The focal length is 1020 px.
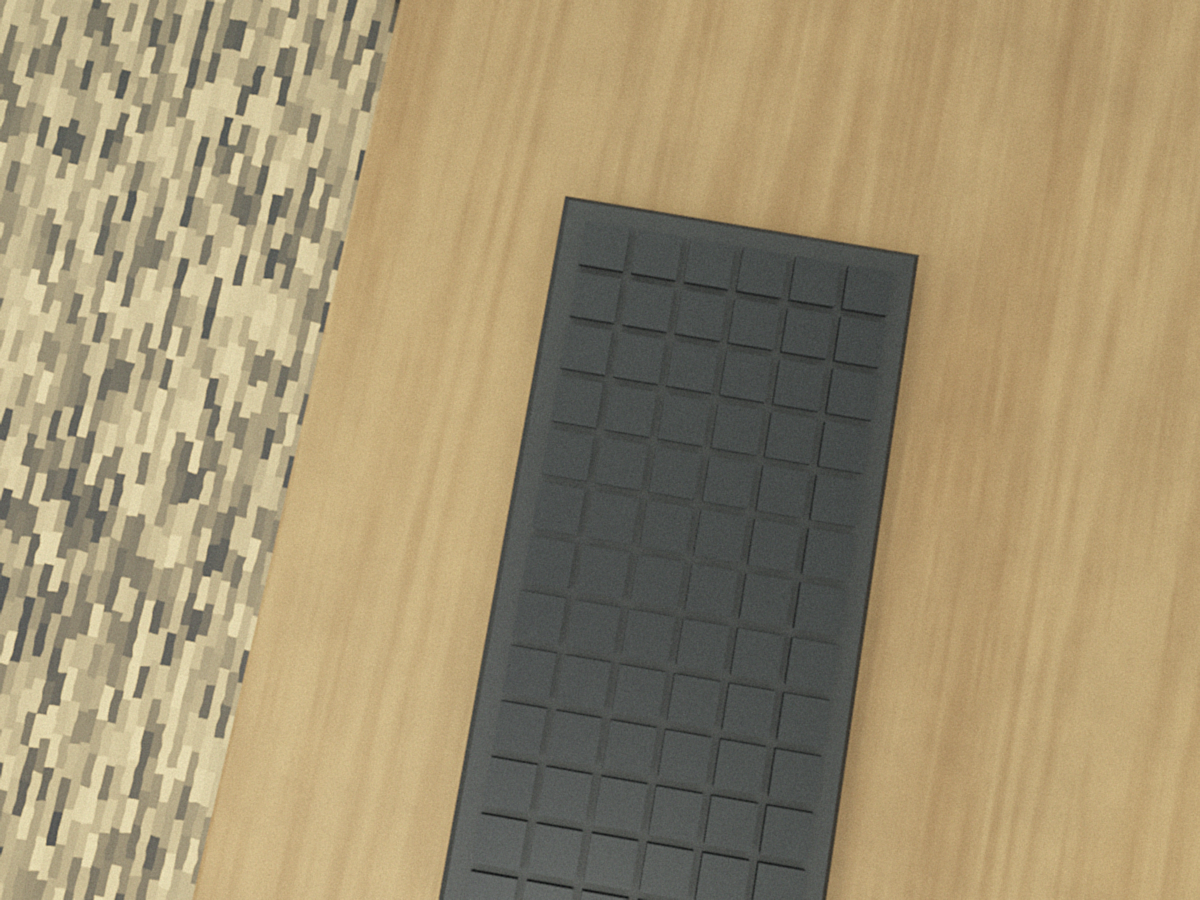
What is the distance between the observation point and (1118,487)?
0.37 metres

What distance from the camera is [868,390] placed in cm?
35.9

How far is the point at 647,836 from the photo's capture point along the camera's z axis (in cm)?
34.7

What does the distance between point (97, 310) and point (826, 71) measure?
117.5 centimetres

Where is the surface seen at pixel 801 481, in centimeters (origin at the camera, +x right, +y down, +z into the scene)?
(7.0, 1.1, 35.6)

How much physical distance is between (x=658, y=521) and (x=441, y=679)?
0.10 m

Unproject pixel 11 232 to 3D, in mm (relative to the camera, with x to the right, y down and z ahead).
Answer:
(-760, -281, 1318)

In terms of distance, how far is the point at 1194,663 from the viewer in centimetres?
36.7

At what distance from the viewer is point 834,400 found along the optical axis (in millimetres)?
359

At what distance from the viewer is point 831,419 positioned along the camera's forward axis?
1.185ft

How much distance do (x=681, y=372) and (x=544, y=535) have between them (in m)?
0.07

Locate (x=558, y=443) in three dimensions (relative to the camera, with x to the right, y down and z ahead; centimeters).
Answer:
(-1.5, -0.2, 35.7)

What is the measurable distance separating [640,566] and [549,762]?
0.242 ft

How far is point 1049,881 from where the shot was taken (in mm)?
360

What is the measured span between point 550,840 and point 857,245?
234 mm

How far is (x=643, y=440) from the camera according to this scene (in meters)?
0.36

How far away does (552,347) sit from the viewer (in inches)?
14.31

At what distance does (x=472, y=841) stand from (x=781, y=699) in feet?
0.38
